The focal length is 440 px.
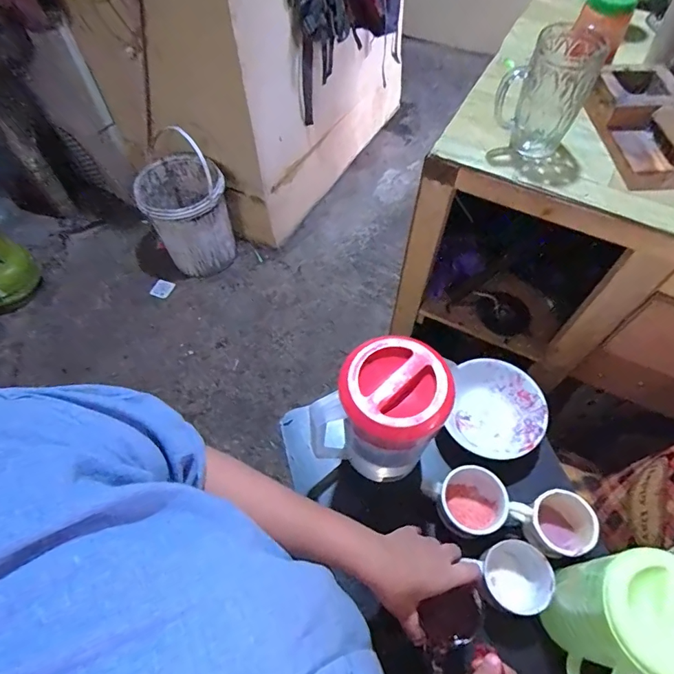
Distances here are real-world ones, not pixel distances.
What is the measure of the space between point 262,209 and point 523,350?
129.0 cm

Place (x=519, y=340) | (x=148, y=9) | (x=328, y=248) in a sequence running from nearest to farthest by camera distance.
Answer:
(x=519, y=340) < (x=148, y=9) < (x=328, y=248)

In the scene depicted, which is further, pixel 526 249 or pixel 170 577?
pixel 526 249

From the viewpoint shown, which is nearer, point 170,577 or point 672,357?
point 170,577

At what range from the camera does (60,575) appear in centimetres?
19.9

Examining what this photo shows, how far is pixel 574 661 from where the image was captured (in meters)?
0.503

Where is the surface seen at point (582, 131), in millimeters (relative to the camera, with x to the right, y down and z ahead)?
(335, -280, 605)

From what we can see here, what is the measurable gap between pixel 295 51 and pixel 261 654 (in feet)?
5.230

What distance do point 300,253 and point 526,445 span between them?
1364mm

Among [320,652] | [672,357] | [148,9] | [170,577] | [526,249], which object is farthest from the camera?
[148,9]

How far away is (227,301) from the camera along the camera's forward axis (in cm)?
184.6

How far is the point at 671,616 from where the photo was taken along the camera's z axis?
0.404 meters

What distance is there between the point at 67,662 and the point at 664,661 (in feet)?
1.566

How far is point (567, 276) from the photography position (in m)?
0.775

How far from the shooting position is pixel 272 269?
1.810 m

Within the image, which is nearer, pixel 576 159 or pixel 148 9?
pixel 576 159

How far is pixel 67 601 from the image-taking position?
7.69 inches

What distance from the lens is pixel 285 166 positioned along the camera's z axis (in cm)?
172.7

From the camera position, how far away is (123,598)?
8.26 inches

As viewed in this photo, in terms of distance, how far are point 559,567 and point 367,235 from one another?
152.7 centimetres

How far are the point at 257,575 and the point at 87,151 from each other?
88.08 inches

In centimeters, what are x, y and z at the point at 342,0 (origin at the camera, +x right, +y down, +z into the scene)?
(1.6, -101.6, 133.7)

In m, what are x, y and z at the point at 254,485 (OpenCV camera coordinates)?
(-0.084, 0.151, 0.450)
